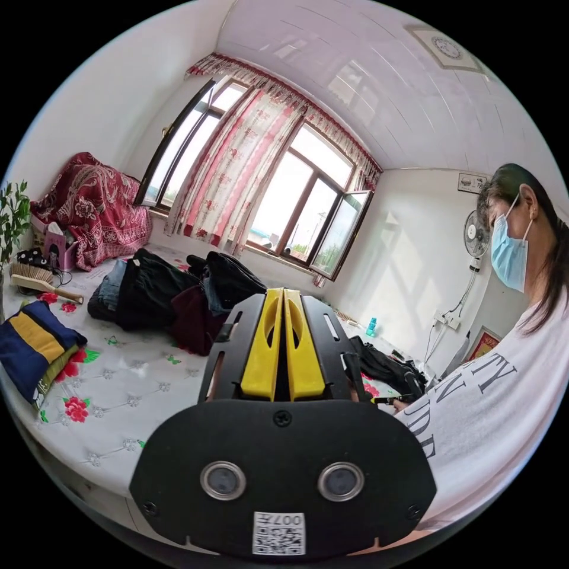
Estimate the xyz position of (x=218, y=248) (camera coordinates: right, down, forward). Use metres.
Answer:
(-0.983, -0.577, 2.202)

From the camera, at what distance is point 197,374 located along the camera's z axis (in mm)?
603

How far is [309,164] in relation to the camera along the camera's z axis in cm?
244.2

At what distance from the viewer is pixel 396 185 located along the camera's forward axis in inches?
96.87

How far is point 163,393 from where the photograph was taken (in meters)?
0.429

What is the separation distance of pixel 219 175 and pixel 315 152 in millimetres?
1785

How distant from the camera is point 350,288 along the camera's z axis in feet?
9.864

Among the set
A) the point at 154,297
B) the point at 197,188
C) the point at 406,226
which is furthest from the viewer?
the point at 406,226

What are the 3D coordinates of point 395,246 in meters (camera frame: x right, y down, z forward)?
(1.868, -0.714, 2.431)

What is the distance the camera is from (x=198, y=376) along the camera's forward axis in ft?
1.960

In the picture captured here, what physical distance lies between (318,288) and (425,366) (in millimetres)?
2332

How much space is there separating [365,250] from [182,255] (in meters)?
3.086

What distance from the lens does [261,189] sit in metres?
2.156

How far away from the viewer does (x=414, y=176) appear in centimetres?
214.7

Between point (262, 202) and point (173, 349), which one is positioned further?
point (262, 202)

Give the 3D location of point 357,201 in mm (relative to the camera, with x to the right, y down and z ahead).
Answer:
(1339, -1655, 2743)

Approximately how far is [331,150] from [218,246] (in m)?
2.769

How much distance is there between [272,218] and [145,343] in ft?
8.312

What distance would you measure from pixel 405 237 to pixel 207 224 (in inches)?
122.36

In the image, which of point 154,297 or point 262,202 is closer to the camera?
point 154,297

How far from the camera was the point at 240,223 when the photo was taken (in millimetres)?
2231

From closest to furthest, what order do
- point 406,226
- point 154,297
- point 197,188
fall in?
point 154,297
point 197,188
point 406,226

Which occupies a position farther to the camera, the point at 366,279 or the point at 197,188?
the point at 366,279
